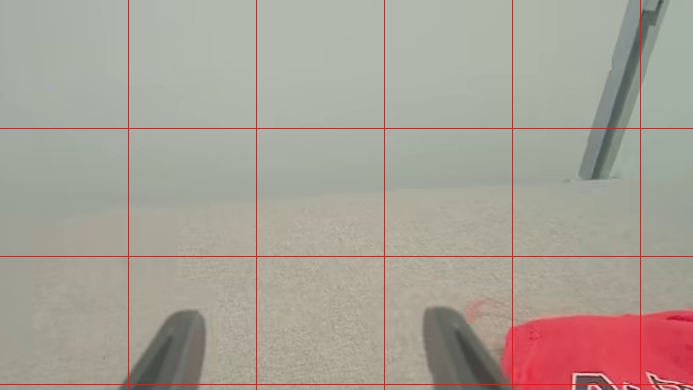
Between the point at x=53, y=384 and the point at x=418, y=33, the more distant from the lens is the point at x=418, y=33.
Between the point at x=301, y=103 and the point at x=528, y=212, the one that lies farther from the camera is the point at x=301, y=103.
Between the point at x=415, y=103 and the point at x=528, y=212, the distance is 14.7 inches.
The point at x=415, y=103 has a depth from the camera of 33.0 inches.
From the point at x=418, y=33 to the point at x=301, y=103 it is 7.2 inches.
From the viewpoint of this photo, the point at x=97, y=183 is 30.9 inches away.
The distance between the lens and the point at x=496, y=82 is 33.6 inches.
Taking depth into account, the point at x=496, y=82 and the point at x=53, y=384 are 28.9 inches apart.
